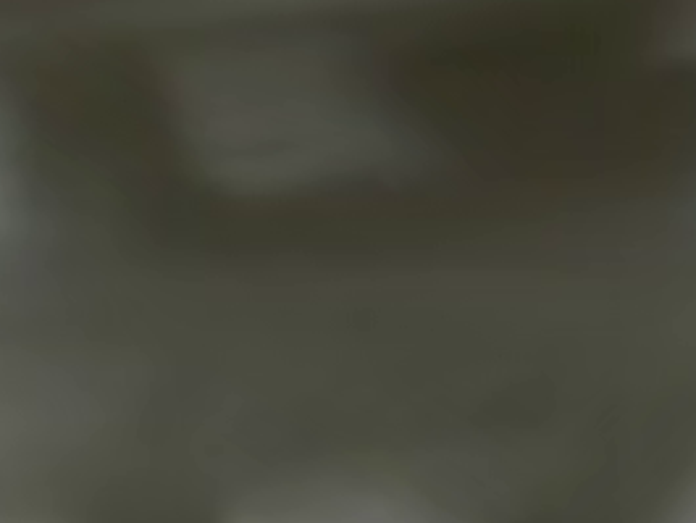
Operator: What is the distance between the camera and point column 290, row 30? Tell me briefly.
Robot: 0.075 m.
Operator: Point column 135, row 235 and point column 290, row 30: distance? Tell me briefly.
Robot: Somewhere around 0.026 m.
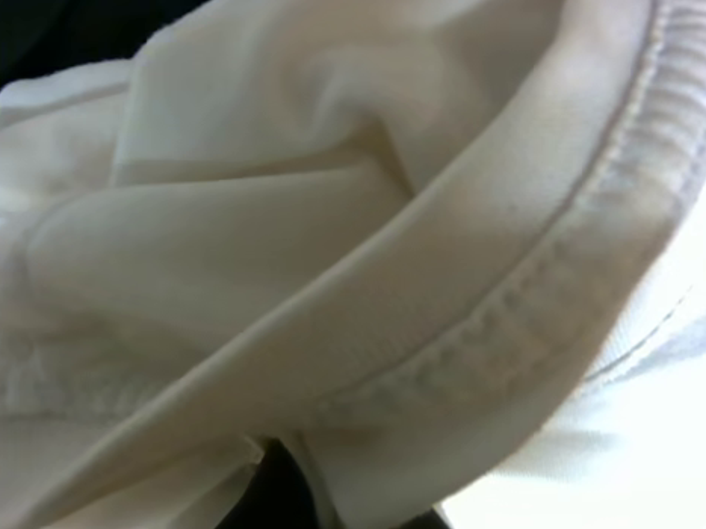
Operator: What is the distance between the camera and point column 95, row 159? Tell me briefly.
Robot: 0.154 m.
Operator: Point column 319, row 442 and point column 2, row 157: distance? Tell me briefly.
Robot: Somewhere around 0.146 m.
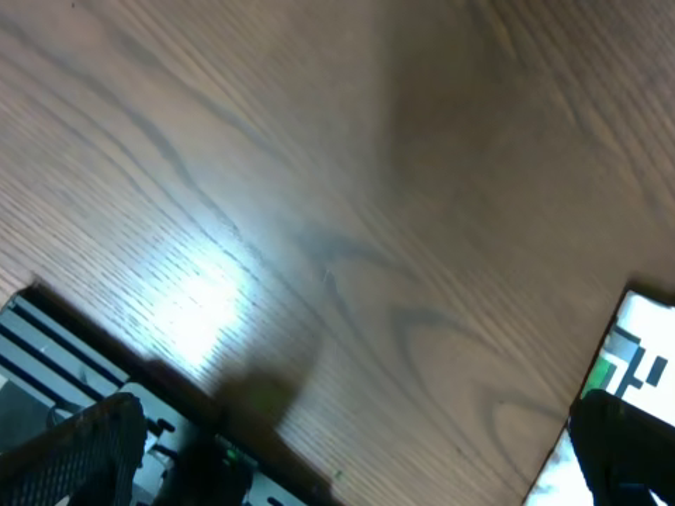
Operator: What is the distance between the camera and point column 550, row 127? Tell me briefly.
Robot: 0.367 m.
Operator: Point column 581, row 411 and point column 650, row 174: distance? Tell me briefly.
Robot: Somewhere around 0.374 m.
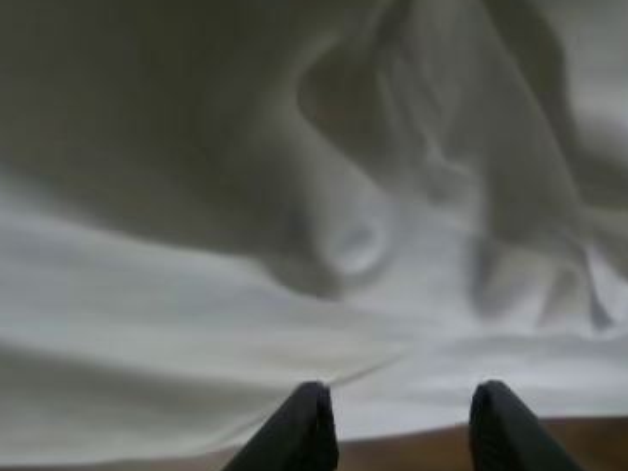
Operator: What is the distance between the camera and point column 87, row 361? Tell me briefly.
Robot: 0.133 m.
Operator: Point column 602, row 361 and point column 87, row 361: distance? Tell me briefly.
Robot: Somewhere around 0.134 m.
